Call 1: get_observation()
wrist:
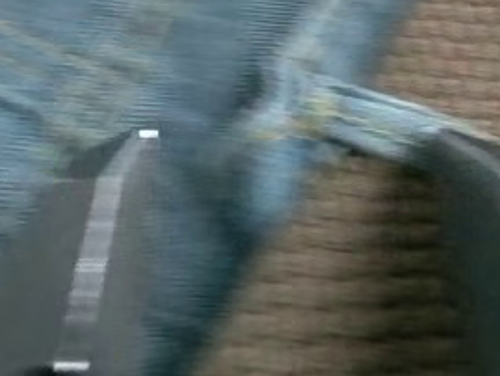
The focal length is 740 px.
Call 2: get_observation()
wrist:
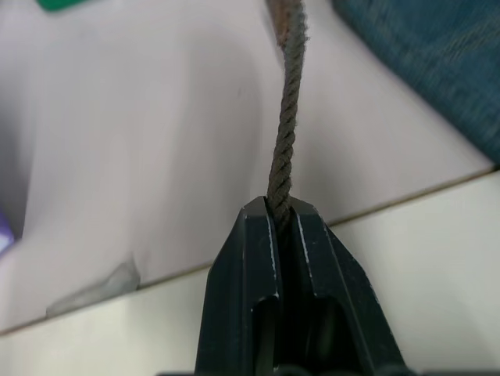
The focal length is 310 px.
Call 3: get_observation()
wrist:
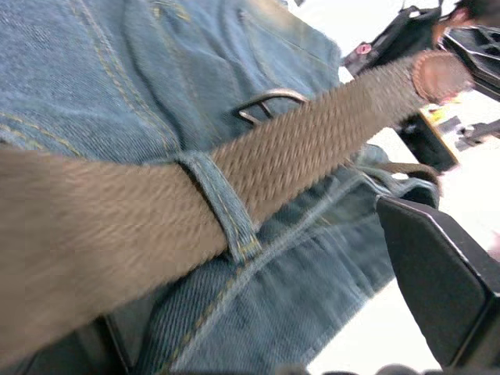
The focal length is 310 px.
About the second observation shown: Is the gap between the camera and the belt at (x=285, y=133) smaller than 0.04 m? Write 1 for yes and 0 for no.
0
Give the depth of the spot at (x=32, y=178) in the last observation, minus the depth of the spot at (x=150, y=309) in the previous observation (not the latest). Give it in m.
-0.035 m
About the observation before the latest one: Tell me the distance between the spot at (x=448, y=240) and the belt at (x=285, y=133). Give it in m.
0.067 m
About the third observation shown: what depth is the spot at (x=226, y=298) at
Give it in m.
0.099 m
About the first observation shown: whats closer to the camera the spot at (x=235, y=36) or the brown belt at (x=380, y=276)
The brown belt at (x=380, y=276)
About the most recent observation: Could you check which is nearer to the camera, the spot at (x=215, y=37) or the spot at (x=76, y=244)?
The spot at (x=76, y=244)
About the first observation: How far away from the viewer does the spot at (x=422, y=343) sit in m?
0.091 m
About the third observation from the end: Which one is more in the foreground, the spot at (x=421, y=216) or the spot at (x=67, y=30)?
The spot at (x=421, y=216)
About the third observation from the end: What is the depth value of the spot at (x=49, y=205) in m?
0.076 m
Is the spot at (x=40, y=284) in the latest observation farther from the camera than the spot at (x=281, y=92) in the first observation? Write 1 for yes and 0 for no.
0
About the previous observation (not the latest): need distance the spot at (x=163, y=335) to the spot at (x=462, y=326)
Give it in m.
0.095 m
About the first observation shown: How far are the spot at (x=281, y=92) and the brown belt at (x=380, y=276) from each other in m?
0.038 m
